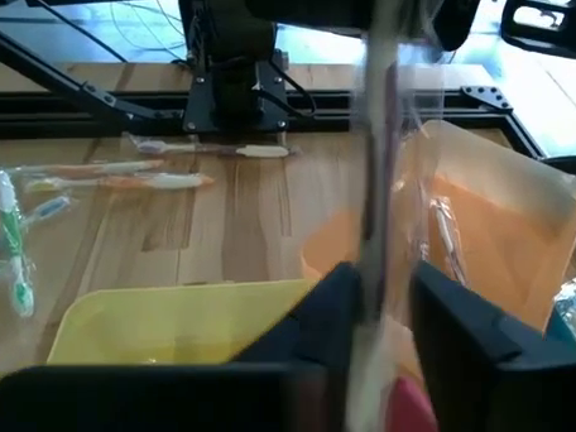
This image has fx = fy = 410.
Input: Would a leftward sideways sweep of the gripper, in the camera's view, be the direction that could clip the toothbrush at column 9, row 217?
Output: yes
Input: If only the right half of the picture were kept, would the part of the yellow bin at column 181, row 325 be cropped out?
Output: yes
